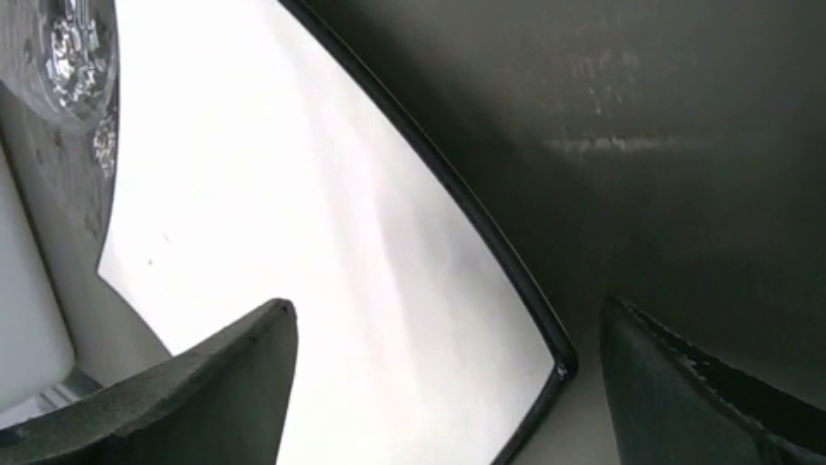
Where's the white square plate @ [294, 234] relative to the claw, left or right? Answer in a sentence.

The white square plate @ [294, 234] is positioned to the gripper's left.

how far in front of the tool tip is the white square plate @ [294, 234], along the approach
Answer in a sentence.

Projected onto the approach axis, the distance from the fingertips to the white square plate @ [294, 234] comes to 54 mm.

